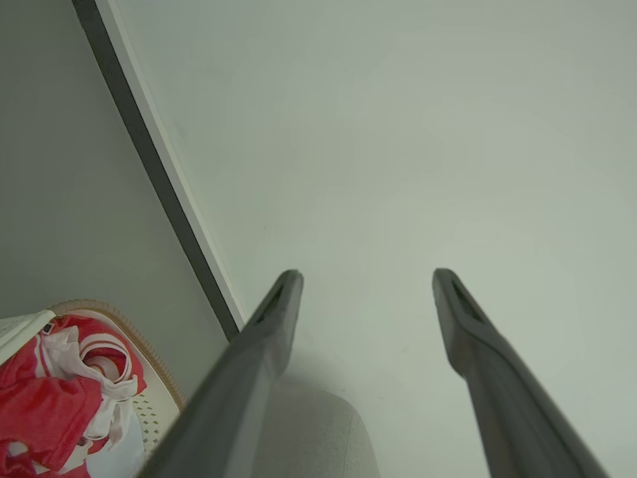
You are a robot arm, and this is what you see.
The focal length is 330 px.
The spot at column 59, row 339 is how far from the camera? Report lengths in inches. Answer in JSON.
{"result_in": 14.4}
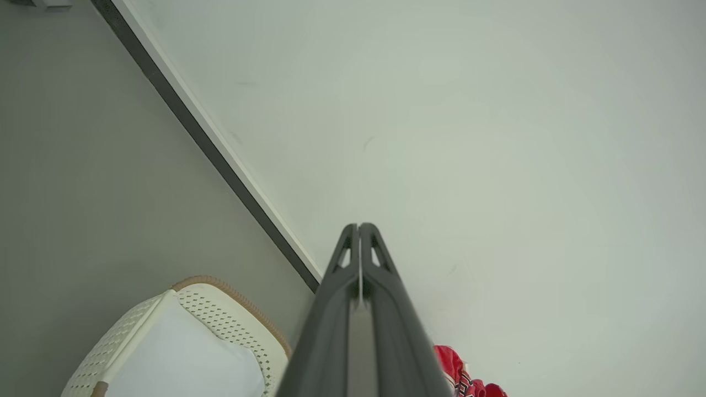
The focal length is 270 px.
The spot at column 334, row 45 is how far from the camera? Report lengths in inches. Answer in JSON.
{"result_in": 18.8}
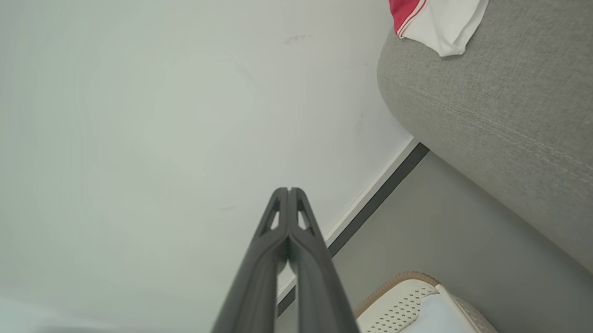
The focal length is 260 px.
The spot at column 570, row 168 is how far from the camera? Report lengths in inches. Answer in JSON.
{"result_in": 6.2}
